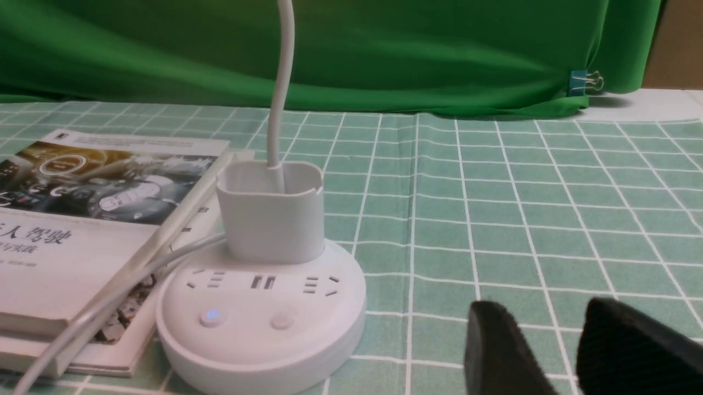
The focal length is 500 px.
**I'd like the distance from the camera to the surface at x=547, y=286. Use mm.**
370 mm

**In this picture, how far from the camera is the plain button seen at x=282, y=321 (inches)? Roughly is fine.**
12 in

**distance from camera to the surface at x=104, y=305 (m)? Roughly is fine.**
0.31 m

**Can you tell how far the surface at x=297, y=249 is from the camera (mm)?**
338 mm

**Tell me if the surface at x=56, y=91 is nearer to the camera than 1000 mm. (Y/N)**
Y

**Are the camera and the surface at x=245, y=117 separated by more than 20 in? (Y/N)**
Y

